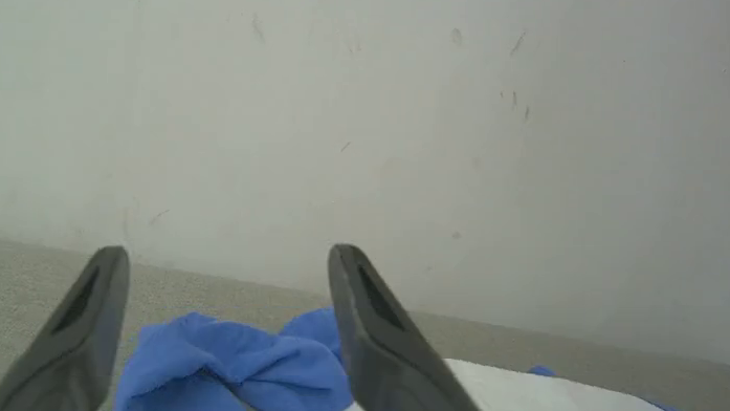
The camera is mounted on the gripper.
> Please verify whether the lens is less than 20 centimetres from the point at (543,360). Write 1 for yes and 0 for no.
0
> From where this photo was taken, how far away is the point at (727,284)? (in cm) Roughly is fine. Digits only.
71
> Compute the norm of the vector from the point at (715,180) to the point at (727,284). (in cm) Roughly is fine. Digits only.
14
